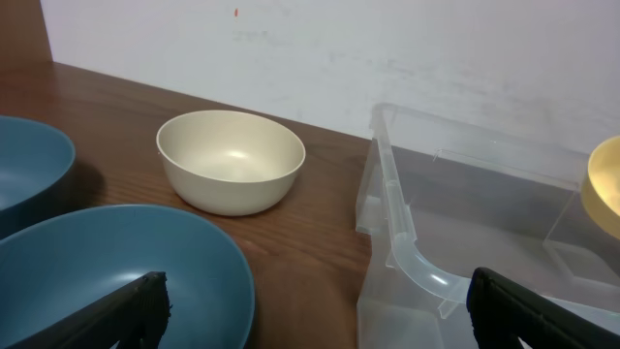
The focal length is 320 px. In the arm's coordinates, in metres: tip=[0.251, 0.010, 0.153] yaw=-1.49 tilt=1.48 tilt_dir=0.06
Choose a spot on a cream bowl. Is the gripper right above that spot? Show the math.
Cream bowl: at (233, 155)
Spot straight below the gripper: below the image
Gap right in the image ≈ -0.075 m
Gap up in the image ≈ 0.323 m
Image right, in the arm's axes = (cos(yaw), sin(yaw)) = (cos(-1.49), sin(-1.49)) = (0.081, -0.997)
Image up, in the arm's axes = (-sin(yaw), cos(yaw)) = (0.997, 0.081)
Move = gap right · image right + gap up · image up = -0.075 · (0.081, -0.997) + 0.323 · (0.997, 0.081) = (0.316, 0.101) m
Target = tip + move = (0.251, 0.010) + (0.316, 0.101) = (0.567, 0.111) m
Distance to move = √(0.316² + 0.101²) = 0.332 m
Lined up (within 0.02 m)? 0.332 ≥ 0.02, so no
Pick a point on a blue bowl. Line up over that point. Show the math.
Blue bowl: at (76, 256)
Spot straight below the gripper: below the image
Gap right in the image ≈ -0.153 m
Gap up in the image ≈ 0.108 m
Image right, in the arm's axes = (cos(yaw), sin(yaw)) = (cos(-1.49), sin(-1.49)) = (0.081, -0.997)
Image up, in the arm's axes = (-sin(yaw), cos(yaw)) = (0.997, 0.081)
Move = gap right · image right + gap up · image up = -0.153 · (0.081, -0.997) + 0.108 · (0.997, 0.081) = (0.095, 0.161) m
Target = tip + move = (0.251, 0.010) + (0.095, 0.161) = (0.346, 0.171) m
Distance to move = √(0.095² + 0.161²) = 0.187 m
Lined up already (within 0.02 m)? 0.187 ≥ 0.02, so no
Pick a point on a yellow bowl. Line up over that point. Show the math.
Yellow bowl: at (602, 182)
Spot straight below the gripper: below the image
Gap right in the image ≈ 0.280 m
Gap up in the image ≈ 0.180 m
Image right, in the arm's axes = (cos(yaw), sin(yaw)) = (cos(-1.49), sin(-1.49)) = (0.081, -0.997)
Image up, in the arm's axes = (-sin(yaw), cos(yaw)) = (0.997, 0.081)
Move = gap right · image right + gap up · image up = 0.280 · (0.081, -0.997) + 0.180 · (0.997, 0.081) = (0.202, -0.265) m
Target = tip + move = (0.251, 0.010) + (0.202, -0.265) = (0.453, -0.255) m
Distance to move = √(0.202² + (-0.265)²) = 0.333 m
Lined up already (within 0.02 m)? 0.333 ≥ 0.02, so no
